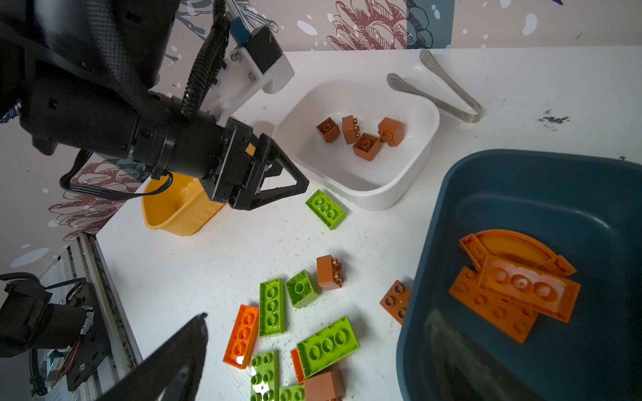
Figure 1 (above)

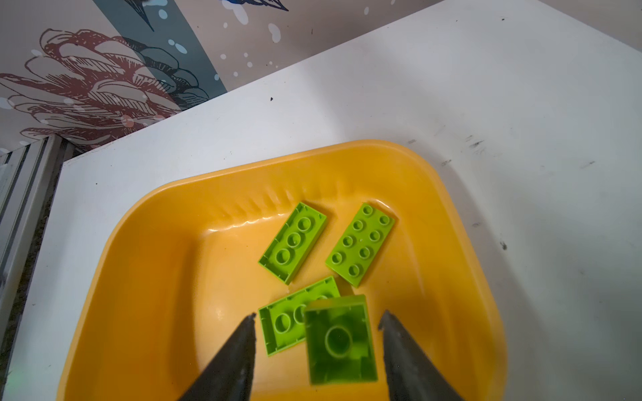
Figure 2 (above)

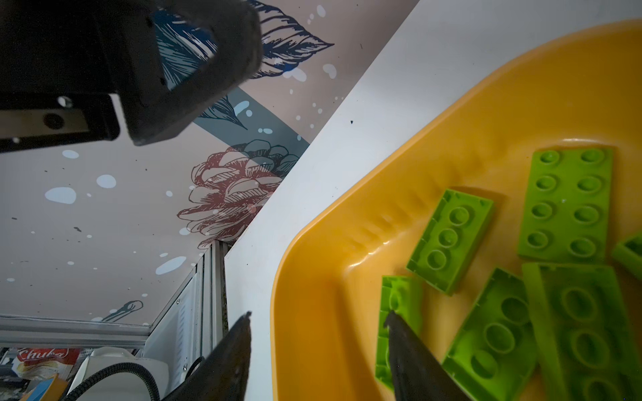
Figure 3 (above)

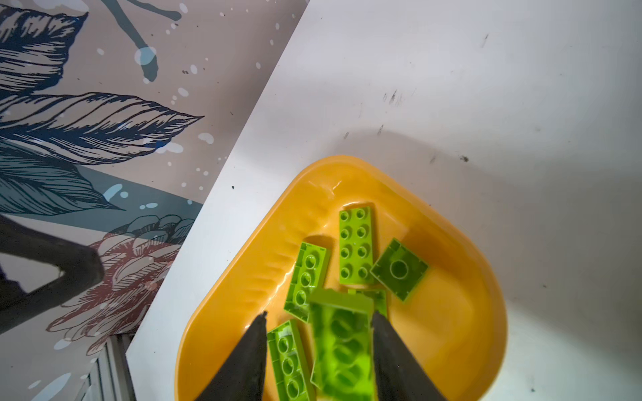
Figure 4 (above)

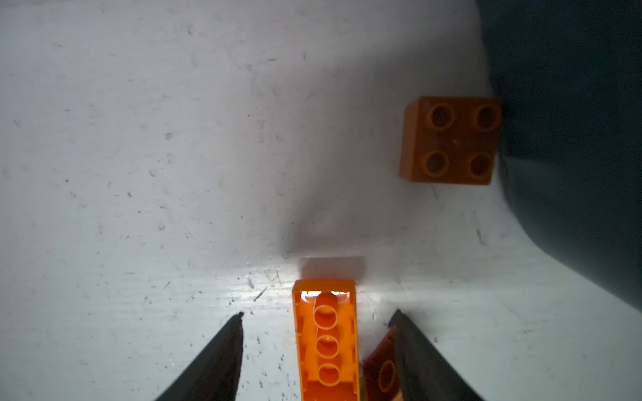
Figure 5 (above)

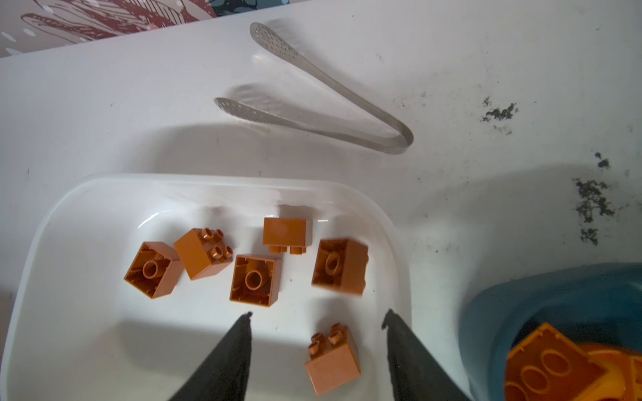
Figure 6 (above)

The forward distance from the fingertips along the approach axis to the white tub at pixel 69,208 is 0.078 m.
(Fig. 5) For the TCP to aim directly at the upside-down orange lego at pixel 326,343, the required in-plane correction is 0.005 m right and 0.030 m down.
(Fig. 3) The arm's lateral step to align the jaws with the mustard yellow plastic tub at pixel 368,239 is 0.044 m right.
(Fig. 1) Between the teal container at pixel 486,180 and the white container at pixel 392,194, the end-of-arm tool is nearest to the white container.
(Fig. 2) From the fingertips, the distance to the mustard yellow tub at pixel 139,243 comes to 0.171 m.
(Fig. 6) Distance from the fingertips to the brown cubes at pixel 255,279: 0.095 m.
